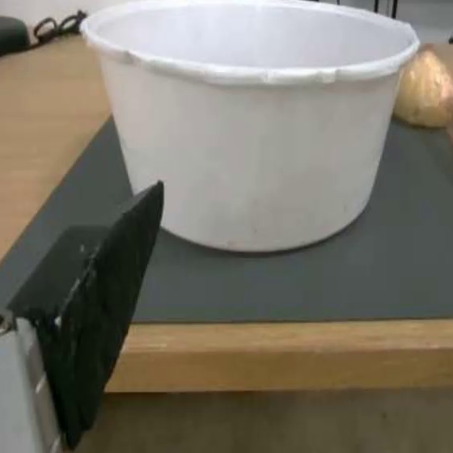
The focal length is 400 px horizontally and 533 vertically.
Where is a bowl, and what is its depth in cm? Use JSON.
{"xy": [251, 125], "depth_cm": 20.0}
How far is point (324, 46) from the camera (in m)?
0.356
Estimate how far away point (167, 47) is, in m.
0.343
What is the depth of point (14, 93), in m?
0.448
